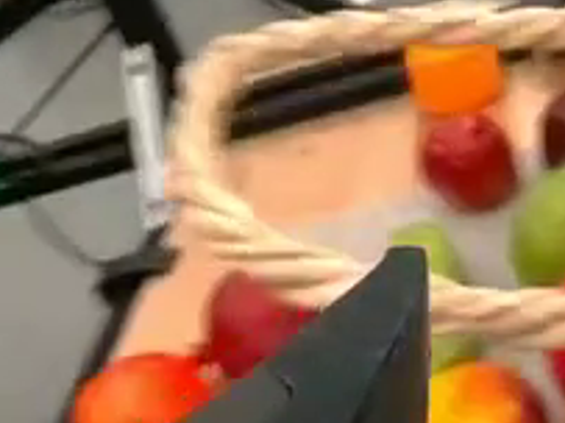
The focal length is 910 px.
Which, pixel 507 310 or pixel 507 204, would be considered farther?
pixel 507 204

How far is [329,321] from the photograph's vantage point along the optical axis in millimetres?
86

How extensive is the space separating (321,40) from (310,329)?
0.15 metres

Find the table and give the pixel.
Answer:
[532, 374]

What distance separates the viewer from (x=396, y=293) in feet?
0.30

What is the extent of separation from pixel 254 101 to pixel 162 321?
0.902ft

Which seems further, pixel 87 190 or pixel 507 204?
pixel 87 190

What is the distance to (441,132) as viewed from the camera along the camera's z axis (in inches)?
22.49

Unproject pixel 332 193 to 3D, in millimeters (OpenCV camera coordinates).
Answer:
(38, -13, 667)

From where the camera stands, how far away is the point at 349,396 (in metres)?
0.07

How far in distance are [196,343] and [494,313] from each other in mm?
432

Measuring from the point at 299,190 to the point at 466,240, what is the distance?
0.18m

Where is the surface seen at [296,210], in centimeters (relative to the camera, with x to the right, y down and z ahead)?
(1.2, -0.1, 67.0)

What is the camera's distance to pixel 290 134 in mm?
778

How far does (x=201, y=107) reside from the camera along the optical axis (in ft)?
0.75

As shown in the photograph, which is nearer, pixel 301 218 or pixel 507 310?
pixel 507 310

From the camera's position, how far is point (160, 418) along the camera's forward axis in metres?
0.45

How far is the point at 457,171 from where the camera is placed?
556 millimetres
